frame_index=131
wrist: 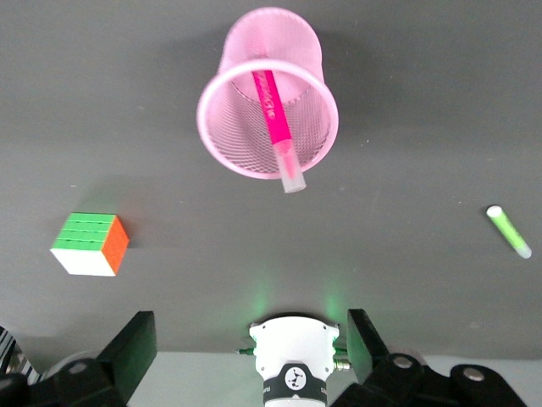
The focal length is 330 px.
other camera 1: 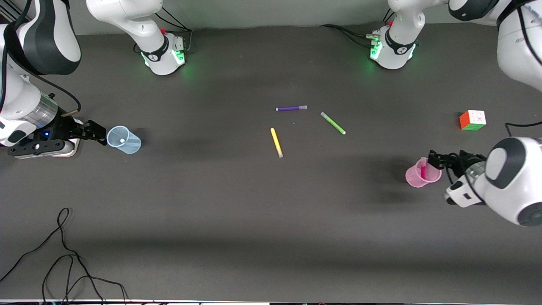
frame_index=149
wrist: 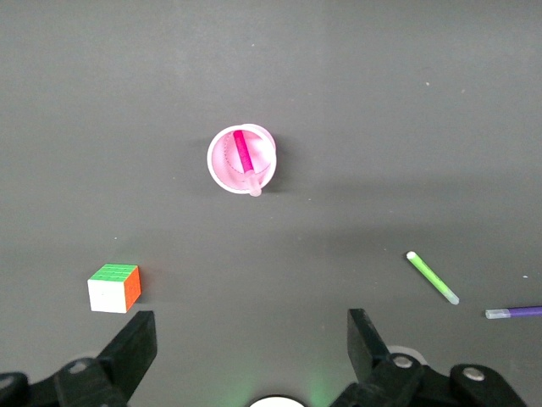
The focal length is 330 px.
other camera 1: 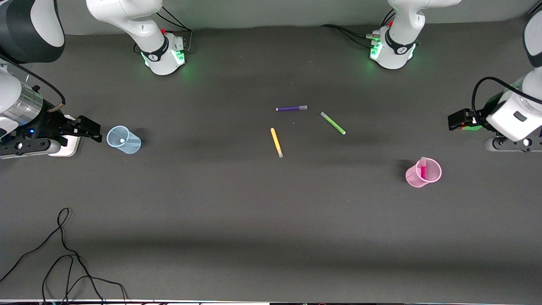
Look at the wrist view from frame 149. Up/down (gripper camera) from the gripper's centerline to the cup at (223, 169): Up.
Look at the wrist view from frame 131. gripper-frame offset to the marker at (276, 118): 12 mm to the right, 118 mm up, 74 mm forward.
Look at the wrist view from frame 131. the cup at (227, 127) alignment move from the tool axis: 25 mm to the left, 116 mm up.
